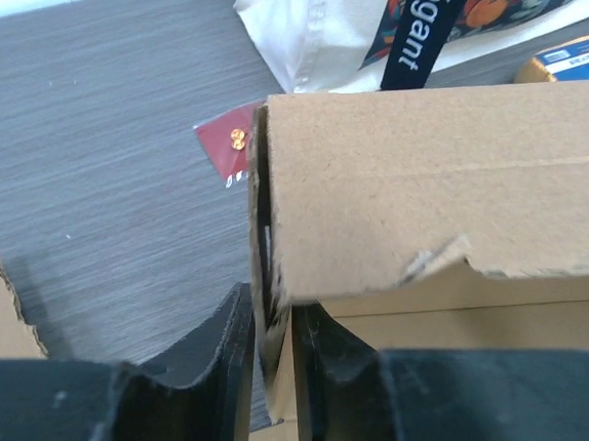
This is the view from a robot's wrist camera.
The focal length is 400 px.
Query: Looking at the image, is the red packet situated on the gripper's left or right?
Result: left
Query: State the lateral offset of the cardboard @ (439, 215) with respect to the gripper tips. In cm, please. Round it. Positive means right.
Result: 4
Query: How far laterally do the gripper fingers have to travel to be aligned with the tote bag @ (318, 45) (cm)? Round it. Count right as positive.
Result: 3
